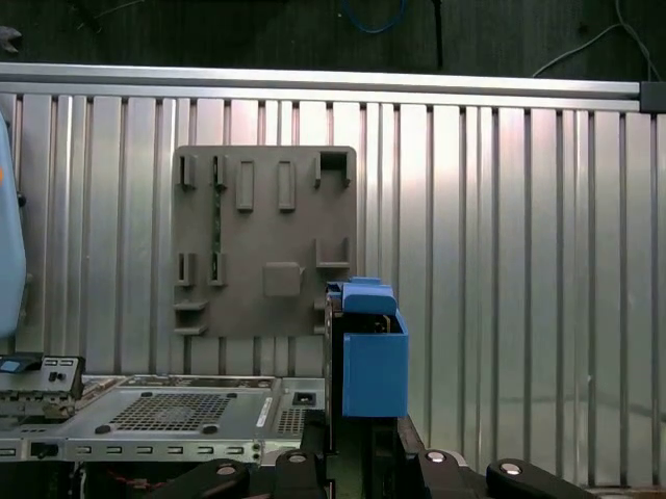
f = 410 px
**Question:** What's the range from the camera to the surface at (456, 197)? Tell me briefly.
**Answer:** Approximately 48.7 cm.

**Question:** Need depth of the surface at (209, 127) from the camera. Answer in a sentence.
**Answer:** I'd say 47.7 cm.

**Question:** Which of these two is further from the camera: the surface at (71, 62), the surface at (603, 177)? Answer in a sentence.
**Answer:** The surface at (71, 62) is further away.

**Question:** How far is the surface at (442, 94) from where the picture was taken? Tell me briefly.
**Answer:** Around 49.1 cm.

